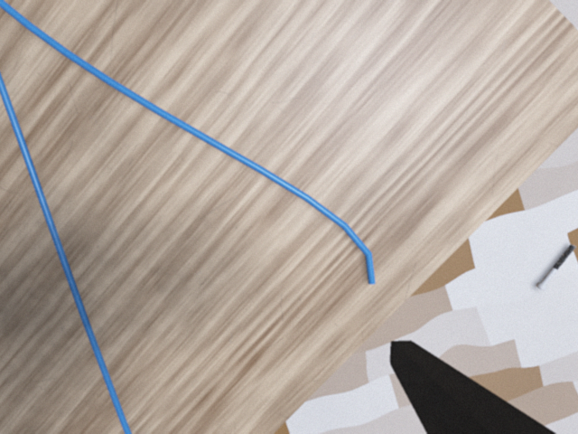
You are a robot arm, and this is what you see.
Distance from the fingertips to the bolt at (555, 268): 22.7 cm.
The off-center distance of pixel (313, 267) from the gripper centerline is 6.3 cm to the right.
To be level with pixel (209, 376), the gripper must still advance 13.5 cm.
